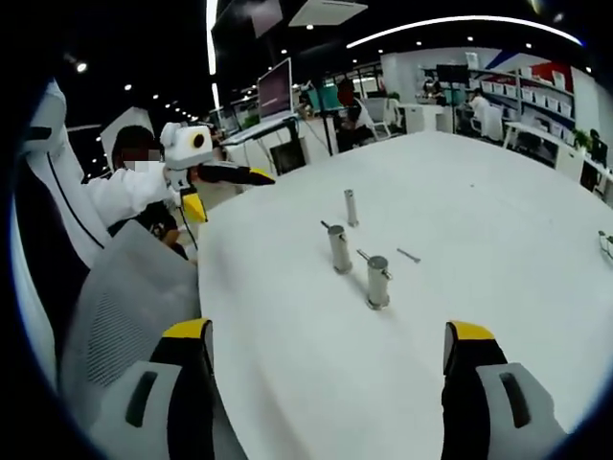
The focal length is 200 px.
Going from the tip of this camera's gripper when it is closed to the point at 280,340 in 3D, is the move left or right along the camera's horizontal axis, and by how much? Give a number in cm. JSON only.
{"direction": "left", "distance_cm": 4.7}

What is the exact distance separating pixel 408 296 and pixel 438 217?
17.6 centimetres

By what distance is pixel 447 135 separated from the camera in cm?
77.4

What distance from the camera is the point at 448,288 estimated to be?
0.199 meters

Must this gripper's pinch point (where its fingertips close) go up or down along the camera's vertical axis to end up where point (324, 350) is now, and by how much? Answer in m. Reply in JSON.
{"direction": "down", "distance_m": 0.056}

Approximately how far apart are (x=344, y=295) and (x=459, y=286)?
14.3 centimetres

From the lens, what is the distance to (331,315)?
0.213 metres

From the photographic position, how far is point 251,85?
3.710m

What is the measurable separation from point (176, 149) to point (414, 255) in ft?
1.225

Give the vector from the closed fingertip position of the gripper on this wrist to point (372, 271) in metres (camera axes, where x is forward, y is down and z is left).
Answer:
(0.053, -0.027, -0.044)

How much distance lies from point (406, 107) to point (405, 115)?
14.6 cm

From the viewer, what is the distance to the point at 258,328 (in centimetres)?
21.5

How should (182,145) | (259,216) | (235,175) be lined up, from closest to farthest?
1. (182,145)
2. (235,175)
3. (259,216)

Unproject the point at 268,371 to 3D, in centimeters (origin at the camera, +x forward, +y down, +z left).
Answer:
(16.9, 14.1, 5.2)

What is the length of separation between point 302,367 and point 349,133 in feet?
8.398

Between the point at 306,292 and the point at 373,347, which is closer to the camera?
the point at 373,347

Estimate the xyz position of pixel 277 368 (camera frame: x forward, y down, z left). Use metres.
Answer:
(0.171, 0.137, 0.043)

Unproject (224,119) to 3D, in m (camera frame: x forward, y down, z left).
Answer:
(3.938, -2.764, 2.274)

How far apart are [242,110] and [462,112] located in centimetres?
492.4

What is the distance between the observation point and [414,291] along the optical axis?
0.211m

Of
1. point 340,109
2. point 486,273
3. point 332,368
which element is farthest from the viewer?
point 340,109

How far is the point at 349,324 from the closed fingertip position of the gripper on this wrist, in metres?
0.086

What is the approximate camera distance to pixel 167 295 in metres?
0.237

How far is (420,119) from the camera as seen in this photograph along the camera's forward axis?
2.625 meters

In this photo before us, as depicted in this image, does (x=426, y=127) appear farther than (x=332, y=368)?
Yes

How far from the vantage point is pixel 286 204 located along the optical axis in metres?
0.457

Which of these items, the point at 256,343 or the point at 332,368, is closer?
the point at 332,368
